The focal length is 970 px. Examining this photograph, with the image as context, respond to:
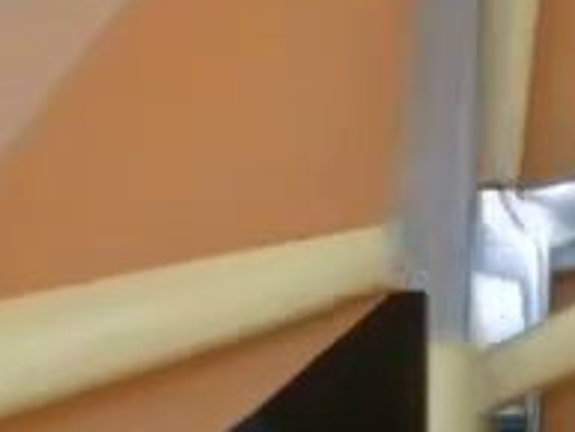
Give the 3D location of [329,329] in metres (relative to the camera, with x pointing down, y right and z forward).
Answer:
(0.020, 0.008, 0.176)

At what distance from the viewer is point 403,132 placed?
18.1cm

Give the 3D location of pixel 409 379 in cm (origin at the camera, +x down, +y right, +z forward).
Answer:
(1.4, 1.1, 8.5)

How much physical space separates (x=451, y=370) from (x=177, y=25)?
9.5 centimetres

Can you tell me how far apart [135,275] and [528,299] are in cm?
7.1

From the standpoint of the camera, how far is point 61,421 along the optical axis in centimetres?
18.4

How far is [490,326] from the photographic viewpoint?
0.529ft

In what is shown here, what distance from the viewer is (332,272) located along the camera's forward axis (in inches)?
6.82

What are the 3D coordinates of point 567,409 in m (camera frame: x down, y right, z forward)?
(0.034, 0.049, 0.165)

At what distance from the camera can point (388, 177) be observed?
0.595 feet

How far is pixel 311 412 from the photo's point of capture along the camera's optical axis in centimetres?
7.5

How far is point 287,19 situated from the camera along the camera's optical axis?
20.0 cm

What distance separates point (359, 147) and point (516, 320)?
1.84 inches

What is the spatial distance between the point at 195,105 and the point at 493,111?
6.0cm

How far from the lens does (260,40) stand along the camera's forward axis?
200mm

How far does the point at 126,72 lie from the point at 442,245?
78 millimetres

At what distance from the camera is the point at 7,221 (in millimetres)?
196

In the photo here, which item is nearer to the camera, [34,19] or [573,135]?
[573,135]

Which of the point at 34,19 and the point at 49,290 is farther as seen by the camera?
the point at 34,19

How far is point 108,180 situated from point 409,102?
2.36 inches
